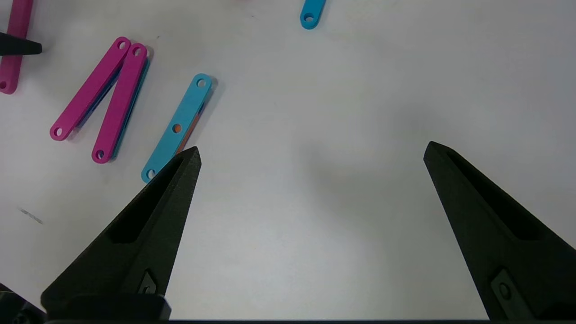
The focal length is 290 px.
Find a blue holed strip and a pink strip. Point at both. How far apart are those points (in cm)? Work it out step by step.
Blue holed strip: at (195, 98), depth ≈ 28.4 cm
Pink strip: at (77, 109), depth ≈ 30.3 cm
Difference in the image plane ≈ 13.0 cm
Depth difference = 30.3 − 28.4 = 1.9 cm
Straight-line distance = √(difference in the image plane² + depth difference²) = √(13.0² + 1.9²) = 13.1 cm
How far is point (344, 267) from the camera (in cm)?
25.3
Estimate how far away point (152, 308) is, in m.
0.06
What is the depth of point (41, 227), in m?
0.30
